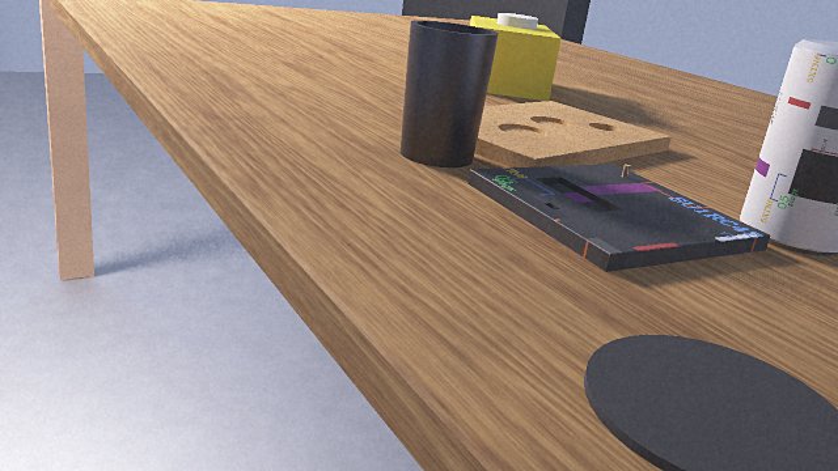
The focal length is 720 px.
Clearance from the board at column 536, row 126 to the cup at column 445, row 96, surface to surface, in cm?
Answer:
approximately 0.9 centimeters
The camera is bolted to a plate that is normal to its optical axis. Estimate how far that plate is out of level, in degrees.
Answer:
approximately 68 deg
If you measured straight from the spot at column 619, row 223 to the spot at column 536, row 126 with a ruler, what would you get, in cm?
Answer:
approximately 21.8 centimeters
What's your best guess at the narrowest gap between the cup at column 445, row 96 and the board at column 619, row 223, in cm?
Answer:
approximately 3.3 centimeters
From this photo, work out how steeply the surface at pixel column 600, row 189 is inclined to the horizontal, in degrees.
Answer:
approximately 1 deg
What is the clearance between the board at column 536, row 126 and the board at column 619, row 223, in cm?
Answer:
approximately 0.9 centimeters
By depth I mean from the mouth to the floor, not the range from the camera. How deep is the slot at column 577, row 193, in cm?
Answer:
approximately 0.4 centimeters
